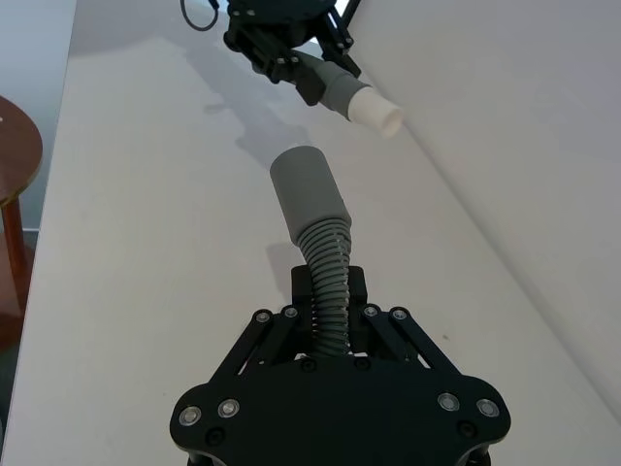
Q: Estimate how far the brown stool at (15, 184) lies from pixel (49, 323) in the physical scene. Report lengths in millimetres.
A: 569
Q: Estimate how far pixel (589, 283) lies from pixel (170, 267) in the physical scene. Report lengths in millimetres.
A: 471
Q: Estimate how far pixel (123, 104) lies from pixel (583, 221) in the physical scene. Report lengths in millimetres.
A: 547
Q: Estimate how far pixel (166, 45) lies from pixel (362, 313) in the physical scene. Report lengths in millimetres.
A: 506
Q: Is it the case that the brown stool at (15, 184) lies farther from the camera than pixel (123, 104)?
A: yes
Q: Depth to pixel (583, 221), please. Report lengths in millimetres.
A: 454
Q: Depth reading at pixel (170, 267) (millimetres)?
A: 305
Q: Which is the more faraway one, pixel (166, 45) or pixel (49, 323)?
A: pixel (166, 45)
